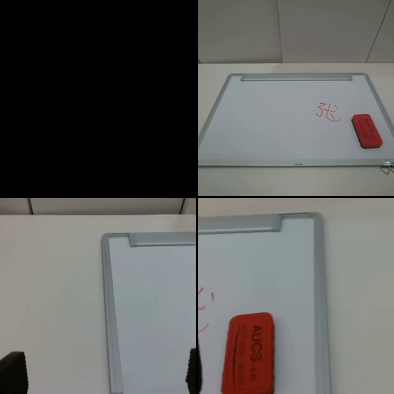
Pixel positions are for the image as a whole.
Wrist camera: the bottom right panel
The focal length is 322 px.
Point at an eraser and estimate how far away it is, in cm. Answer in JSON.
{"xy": [249, 353], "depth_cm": 38.3}
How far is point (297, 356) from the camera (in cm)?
40.1
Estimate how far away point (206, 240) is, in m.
0.57
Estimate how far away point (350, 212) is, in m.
0.60
